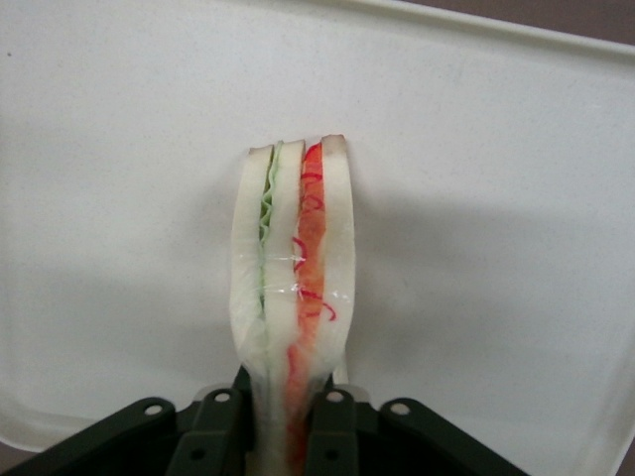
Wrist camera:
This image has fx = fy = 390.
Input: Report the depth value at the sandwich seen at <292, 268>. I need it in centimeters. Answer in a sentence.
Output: The sandwich seen at <292, 268> appears at a camera distance of 13.9 cm.
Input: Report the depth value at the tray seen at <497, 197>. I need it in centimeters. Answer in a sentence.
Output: The tray seen at <497, 197> appears at a camera distance of 19.3 cm.
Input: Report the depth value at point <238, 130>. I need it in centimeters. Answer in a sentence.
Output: Point <238, 130> appears at a camera distance of 18.6 cm.
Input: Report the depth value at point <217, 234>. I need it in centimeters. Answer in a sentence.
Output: Point <217, 234> appears at a camera distance of 20.1 cm.
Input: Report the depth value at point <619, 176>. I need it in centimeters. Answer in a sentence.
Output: Point <619, 176> appears at a camera distance of 18.9 cm.
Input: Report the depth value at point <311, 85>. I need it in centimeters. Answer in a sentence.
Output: Point <311, 85> appears at a camera distance of 18.0 cm.
